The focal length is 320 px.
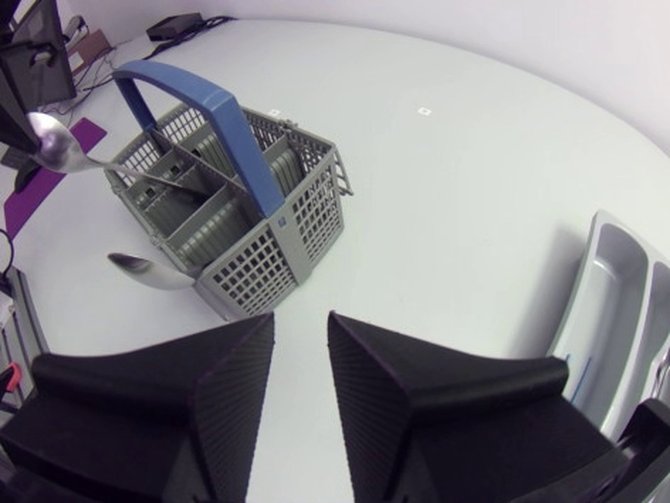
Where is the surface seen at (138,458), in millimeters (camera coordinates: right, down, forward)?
(-23, 26, 28)

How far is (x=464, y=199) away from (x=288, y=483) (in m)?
0.34

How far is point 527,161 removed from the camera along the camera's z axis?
367 millimetres

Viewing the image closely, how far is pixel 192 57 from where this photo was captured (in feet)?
2.25

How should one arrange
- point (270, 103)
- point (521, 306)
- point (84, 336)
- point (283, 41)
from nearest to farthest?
1. point (521, 306)
2. point (84, 336)
3. point (270, 103)
4. point (283, 41)

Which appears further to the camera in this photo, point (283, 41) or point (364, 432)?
point (283, 41)

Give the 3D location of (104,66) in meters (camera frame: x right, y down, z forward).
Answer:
(-0.912, -0.742, 0.887)

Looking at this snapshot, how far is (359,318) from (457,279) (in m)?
0.10

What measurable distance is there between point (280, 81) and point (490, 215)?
0.43 m

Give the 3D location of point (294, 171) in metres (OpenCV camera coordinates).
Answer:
(-0.037, -0.074, 0.289)

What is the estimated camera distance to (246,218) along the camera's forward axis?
0.885 feet

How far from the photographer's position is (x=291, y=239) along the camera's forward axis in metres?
0.25

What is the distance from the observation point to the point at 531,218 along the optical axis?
1.064 ft

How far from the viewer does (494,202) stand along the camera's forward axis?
341 mm

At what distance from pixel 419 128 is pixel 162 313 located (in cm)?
40.5

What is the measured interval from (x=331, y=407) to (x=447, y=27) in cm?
70.1

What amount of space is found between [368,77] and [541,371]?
0.56 meters

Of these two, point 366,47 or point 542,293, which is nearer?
point 542,293

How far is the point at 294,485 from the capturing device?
222mm

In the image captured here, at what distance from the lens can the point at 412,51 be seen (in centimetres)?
53.9

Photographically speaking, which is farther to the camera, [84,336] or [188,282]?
[84,336]

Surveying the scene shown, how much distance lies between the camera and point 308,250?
0.29 metres

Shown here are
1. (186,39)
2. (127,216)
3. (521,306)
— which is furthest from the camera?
(186,39)
